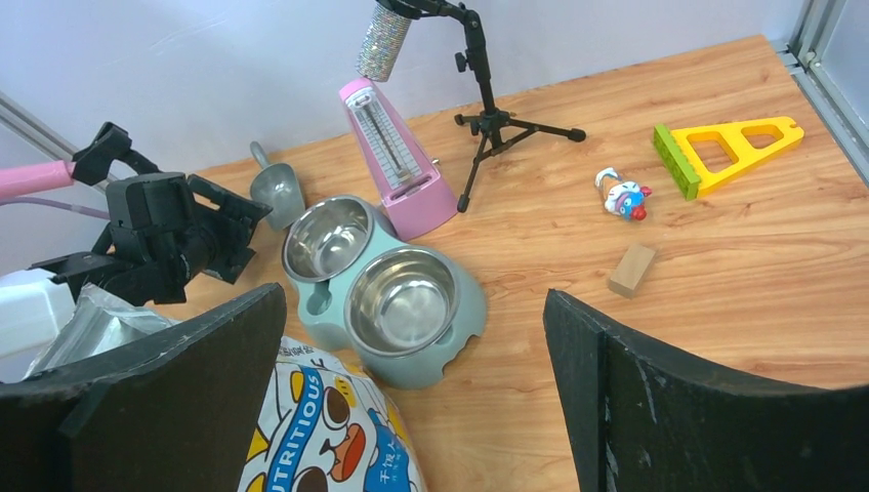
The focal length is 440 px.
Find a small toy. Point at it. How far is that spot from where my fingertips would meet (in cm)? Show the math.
Where the fingertips would meet: pixel (412, 296), depth ~ 14.9 cm
Small toy: pixel (623, 194), depth ~ 47.8 cm
Ahead = object depth - fingertip depth = 47.8 - 14.9 = 32.9 cm
Right of the fingertips ~ 21.7 cm
Down from the fingertips ~ -7.2 cm
Total distance = sqrt(ahead**2 + right**2 + down**2) = sqrt(32.9**2 + 21.7**2 + (-7.2)**2) = 40.1 cm
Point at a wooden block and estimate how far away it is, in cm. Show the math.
Position in the image: (634, 263)
Edge pixels: (618, 293), (645, 246)
Apparent span = sqrt((645 - 618)**2 + (293 - 246)**2) = 54 px
Physical span ~ 5.6 cm
Depth = focal length * physical span / apparent span = 440 * 5.6 / 54 = 45.6 cm
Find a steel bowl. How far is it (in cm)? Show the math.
Position in the image: (330, 233)
Edge pixels: (290, 276), (364, 202)
Apparent span = sqrt((364 - 290)**2 + (276 - 202)**2) = 105 px
Physical span ~ 13.2 cm
Depth = focal length * physical span / apparent span = 440 * 13.2 / 105 = 55.3 cm
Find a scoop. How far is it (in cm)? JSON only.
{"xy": [276, 190], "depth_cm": 69.6}
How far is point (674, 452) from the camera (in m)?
0.069
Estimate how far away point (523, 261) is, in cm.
51.4
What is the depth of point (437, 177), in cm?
54.4
